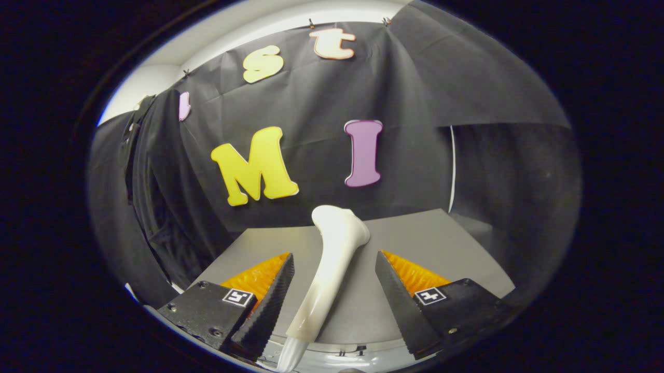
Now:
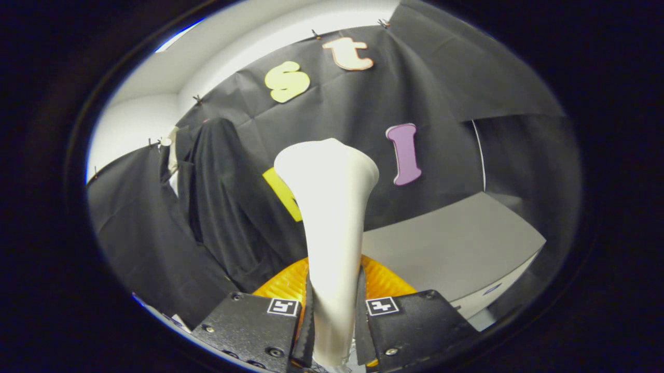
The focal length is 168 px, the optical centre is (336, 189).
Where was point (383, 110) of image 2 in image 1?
[349, 102]
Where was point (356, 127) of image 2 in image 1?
[314, 115]
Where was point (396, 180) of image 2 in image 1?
[348, 180]
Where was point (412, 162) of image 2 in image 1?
[371, 164]
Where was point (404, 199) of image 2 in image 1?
[352, 202]
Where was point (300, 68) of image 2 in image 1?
[279, 52]
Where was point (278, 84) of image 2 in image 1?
[253, 65]
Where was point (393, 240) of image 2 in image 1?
[300, 245]
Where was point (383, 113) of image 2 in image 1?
[348, 105]
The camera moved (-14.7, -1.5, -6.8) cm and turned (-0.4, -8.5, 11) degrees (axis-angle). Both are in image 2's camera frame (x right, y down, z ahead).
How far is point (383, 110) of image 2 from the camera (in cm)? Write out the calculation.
In image 1: (349, 102)
Lens distortion: too large to triangulate
Estimated depth ≈ 62.4 cm
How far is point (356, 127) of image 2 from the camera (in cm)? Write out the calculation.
In image 1: (314, 115)
Lens distortion: too large to triangulate
Estimated depth ≈ 66.0 cm
